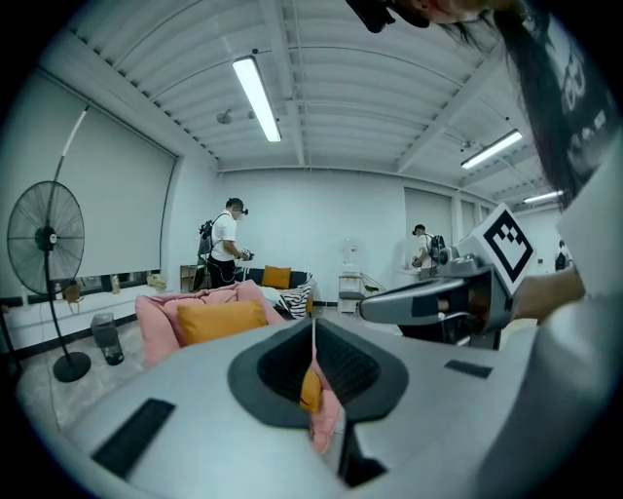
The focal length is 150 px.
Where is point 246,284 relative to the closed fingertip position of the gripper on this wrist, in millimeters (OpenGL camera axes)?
(-396, -166, -709)

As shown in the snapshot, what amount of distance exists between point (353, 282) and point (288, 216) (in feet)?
5.51

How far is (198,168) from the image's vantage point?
7.015ft

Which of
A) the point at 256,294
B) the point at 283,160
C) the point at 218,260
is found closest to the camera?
the point at 256,294

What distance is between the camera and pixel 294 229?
2.73 meters

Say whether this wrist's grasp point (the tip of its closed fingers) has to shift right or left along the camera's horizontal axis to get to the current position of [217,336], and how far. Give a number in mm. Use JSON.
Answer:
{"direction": "left", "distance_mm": 360}

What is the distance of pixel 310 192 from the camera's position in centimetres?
273.2

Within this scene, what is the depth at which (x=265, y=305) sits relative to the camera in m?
0.76

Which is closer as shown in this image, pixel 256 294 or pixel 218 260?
pixel 256 294

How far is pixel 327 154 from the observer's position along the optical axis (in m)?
2.50

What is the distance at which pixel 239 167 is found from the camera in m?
2.67

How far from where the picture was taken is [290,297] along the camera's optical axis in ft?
6.66

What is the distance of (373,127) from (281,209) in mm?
2081

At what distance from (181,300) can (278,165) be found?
282.5cm

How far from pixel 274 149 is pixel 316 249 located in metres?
2.06

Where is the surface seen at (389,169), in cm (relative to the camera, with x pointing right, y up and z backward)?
(156.1, 156.6, -252.0)

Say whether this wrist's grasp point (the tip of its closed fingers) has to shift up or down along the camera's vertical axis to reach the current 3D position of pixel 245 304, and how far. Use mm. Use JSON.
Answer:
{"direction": "down", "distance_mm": 230}

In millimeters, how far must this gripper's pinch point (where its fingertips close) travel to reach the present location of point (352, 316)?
2476

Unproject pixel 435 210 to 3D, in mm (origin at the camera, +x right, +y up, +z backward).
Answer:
(2850, 860, -2724)

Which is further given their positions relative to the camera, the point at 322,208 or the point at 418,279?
the point at 322,208

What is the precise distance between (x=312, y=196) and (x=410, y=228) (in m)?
2.12

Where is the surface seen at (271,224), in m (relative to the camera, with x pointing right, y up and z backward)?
(-0.783, 0.439, -2.745)

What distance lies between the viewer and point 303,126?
1.80 m

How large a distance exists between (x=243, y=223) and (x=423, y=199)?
155.03 inches

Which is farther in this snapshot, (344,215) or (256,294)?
(344,215)

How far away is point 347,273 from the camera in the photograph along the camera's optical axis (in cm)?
241.4

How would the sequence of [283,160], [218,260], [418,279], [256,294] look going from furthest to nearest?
[283,160], [418,279], [218,260], [256,294]
